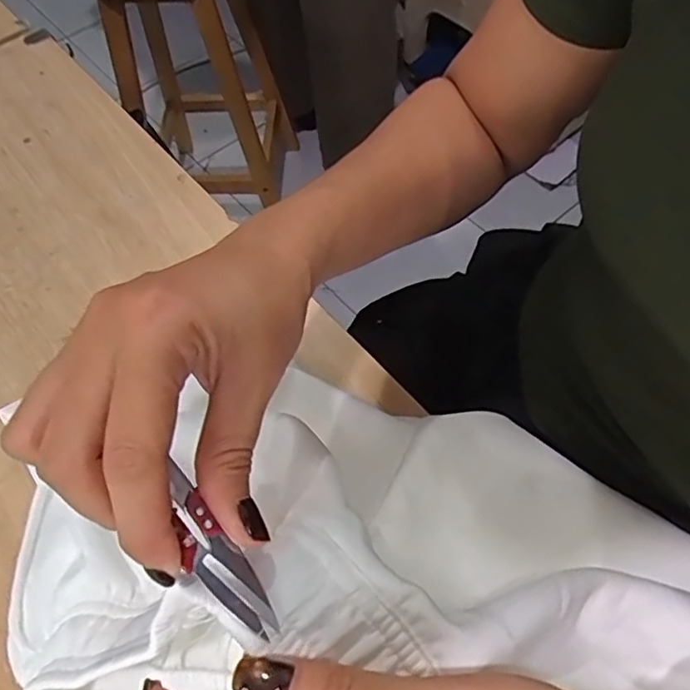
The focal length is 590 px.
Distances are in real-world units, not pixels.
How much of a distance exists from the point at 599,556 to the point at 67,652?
10.51 inches

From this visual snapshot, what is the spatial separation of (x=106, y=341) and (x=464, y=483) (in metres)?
0.217

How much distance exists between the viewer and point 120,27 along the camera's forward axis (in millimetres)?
1056

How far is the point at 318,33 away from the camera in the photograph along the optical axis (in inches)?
46.00

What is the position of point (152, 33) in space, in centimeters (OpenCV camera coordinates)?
(-38.6, -62.6, 117.0)

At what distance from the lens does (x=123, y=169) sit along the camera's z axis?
0.533 metres

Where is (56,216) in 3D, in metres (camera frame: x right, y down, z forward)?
(-0.247, -0.110, 0.508)

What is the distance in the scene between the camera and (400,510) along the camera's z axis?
0.313 m

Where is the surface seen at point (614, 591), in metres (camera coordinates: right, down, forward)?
(0.120, 0.109, 0.268)

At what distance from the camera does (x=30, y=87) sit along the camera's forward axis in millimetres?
589

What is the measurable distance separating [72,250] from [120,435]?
370 mm

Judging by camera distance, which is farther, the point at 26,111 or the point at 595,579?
the point at 26,111

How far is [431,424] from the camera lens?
1.184 feet

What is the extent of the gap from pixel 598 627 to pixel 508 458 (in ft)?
0.329

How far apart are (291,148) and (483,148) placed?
4.480 ft

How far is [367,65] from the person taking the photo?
1.305m

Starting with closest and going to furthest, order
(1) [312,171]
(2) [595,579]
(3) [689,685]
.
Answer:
(2) [595,579]
(3) [689,685]
(1) [312,171]

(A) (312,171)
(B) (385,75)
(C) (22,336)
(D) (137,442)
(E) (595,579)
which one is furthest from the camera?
(A) (312,171)

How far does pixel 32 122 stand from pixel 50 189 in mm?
91

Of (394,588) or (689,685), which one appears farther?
(689,685)

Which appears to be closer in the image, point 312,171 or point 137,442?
point 137,442

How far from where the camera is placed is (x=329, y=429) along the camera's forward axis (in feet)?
1.180

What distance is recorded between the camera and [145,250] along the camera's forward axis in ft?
1.617
